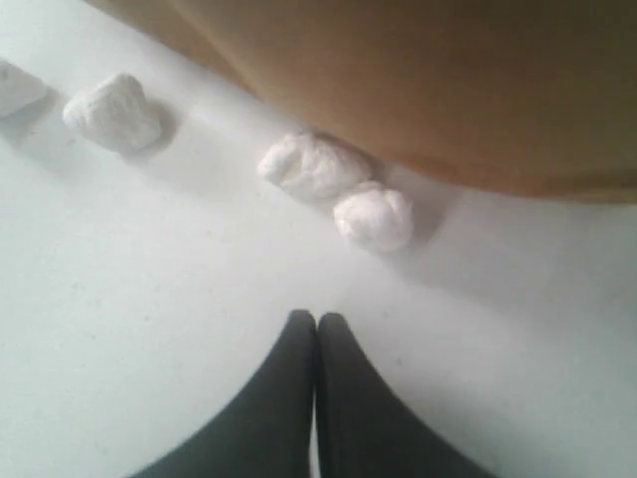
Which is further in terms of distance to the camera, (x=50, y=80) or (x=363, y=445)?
(x=50, y=80)

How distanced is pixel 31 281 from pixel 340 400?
10.5 centimetres

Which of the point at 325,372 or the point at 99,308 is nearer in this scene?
the point at 325,372

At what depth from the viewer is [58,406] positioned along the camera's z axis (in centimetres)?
13.4

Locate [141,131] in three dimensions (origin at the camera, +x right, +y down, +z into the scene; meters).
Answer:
(-0.048, -0.024, 0.137)

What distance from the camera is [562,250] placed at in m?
0.12

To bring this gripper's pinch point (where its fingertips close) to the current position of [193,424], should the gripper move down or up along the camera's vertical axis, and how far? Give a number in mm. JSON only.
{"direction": "down", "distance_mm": 22}

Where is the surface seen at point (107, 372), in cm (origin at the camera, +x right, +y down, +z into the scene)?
(-5.6, 4.2, 13.3)

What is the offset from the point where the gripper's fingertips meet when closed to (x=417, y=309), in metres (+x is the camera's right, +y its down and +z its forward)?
(0.026, -0.008, 0.006)

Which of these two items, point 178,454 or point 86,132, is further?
point 86,132

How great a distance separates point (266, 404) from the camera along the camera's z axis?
7.7 cm

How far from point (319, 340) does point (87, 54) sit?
0.11 meters

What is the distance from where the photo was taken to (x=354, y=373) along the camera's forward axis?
8.8 cm

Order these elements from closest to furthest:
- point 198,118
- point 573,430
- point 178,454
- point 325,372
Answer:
1. point 178,454
2. point 325,372
3. point 573,430
4. point 198,118

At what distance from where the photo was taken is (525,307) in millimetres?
123

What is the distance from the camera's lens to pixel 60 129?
14.8cm

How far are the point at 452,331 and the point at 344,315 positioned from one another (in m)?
0.03

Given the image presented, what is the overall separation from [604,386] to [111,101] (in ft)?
0.46

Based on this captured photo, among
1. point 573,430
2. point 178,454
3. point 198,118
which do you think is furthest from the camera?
point 198,118

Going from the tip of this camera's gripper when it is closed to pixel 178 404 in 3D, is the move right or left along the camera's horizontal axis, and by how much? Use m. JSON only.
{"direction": "left", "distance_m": 0.036}

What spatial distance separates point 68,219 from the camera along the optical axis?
0.14 meters

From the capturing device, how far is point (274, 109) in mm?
140

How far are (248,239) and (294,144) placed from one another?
0.03m

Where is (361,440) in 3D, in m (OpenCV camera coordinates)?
(0.006, 0.031, 0.068)

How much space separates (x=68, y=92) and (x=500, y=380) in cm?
14.6

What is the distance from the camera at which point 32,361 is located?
13.7 cm

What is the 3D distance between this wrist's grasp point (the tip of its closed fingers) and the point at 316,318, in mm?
10
